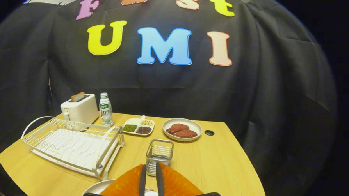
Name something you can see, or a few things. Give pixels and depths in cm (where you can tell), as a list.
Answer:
- white wire dish rack (75, 146)
- small wire basket (159, 151)
- small bottle (105, 109): 56.6 cm
- wooden table (212, 171): 35.9 cm
- white toaster (80, 108): 48.4 cm
- white plate (97, 187)

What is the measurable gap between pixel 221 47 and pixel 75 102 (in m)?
0.968

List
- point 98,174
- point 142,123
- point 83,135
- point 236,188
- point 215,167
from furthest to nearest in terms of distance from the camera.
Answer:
point 142,123 → point 83,135 → point 215,167 → point 236,188 → point 98,174

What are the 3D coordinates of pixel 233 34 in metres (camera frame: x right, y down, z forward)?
(0.462, -0.547, 0.765)

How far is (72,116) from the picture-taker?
448mm

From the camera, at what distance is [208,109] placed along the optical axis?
35.31 inches

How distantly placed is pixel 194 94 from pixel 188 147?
460 millimetres

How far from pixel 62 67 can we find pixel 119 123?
2.453 ft

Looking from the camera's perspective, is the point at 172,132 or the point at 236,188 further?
the point at 172,132

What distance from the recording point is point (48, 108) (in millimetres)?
705

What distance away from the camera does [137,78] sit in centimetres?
81.0

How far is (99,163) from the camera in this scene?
0.838 ft

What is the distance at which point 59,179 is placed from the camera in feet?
0.615

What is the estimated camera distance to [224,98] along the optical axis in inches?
34.54

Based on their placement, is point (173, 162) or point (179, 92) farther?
point (179, 92)

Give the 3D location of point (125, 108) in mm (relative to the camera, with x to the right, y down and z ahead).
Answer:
(-340, 80, 852)

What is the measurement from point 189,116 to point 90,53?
88.8 cm

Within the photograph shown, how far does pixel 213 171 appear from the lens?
0.361 meters
